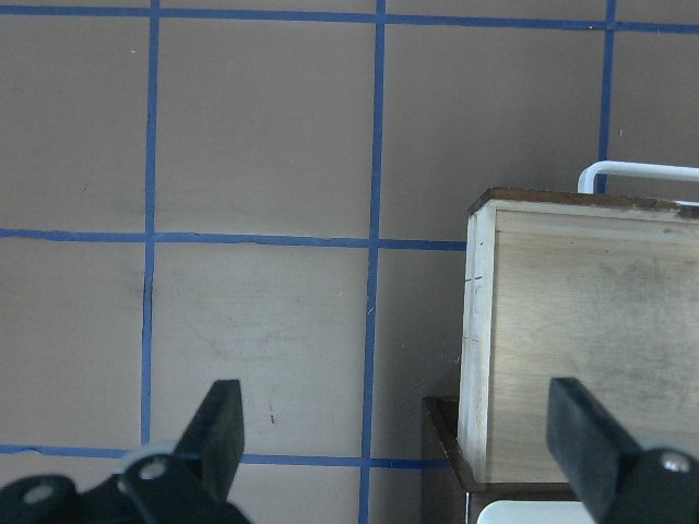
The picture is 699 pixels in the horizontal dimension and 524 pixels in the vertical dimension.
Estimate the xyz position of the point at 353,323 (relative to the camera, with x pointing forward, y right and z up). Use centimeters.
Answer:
(54.7, -0.5, -6.8)

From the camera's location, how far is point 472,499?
0.338 metres

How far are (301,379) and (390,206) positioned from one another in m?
0.208

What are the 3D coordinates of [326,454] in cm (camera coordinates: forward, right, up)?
(55.0, -3.5, -20.9)

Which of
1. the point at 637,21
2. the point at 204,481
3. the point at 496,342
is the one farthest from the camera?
the point at 637,21

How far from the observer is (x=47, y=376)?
1.800 feet

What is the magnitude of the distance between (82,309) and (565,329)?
19.08 inches

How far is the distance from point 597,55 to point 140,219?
51.8cm

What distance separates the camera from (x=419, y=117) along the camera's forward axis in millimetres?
542

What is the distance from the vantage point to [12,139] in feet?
1.779

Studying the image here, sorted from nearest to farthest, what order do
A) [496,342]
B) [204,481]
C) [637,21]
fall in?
[204,481] → [496,342] → [637,21]

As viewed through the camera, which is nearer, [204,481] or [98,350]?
[204,481]

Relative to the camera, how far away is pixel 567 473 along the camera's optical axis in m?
0.129

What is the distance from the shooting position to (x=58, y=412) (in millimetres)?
550

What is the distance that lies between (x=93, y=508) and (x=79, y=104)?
0.552 metres

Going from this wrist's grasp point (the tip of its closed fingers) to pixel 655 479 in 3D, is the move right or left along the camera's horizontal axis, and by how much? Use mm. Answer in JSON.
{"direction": "right", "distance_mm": 43}

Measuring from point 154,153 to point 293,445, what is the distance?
347mm

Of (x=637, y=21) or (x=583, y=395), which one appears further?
(x=637, y=21)

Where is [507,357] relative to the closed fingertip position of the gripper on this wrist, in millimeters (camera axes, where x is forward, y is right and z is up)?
(267, 113, -42)

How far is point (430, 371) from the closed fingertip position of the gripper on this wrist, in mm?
402

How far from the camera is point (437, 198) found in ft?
1.786

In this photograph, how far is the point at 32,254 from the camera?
21.48 inches

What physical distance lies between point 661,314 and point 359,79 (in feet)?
1.201

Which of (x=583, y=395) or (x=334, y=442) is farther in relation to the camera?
(x=334, y=442)

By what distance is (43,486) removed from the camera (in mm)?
93

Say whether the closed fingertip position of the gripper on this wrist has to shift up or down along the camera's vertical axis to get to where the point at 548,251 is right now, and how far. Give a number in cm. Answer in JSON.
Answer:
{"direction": "up", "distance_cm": 4.6}

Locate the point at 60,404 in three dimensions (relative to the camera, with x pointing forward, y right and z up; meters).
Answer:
(0.549, -0.322, -0.155)
